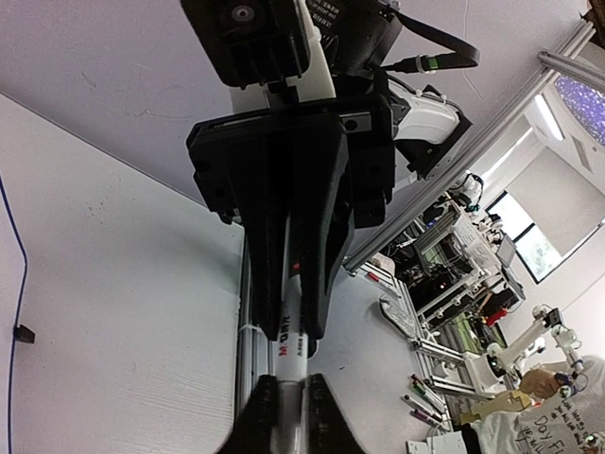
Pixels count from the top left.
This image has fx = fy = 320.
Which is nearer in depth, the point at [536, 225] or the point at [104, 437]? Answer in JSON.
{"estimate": "point at [104, 437]"}
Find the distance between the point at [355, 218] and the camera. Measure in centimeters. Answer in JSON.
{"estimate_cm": 17.0}
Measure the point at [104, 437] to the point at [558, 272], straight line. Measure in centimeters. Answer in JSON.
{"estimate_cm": 559.2}
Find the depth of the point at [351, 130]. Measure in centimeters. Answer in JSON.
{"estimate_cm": 14.9}
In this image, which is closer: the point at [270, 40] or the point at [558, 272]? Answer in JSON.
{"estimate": "point at [270, 40]"}
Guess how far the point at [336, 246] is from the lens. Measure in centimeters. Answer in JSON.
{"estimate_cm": 14.9}
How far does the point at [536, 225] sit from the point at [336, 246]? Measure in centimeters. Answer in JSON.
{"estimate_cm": 569.6}
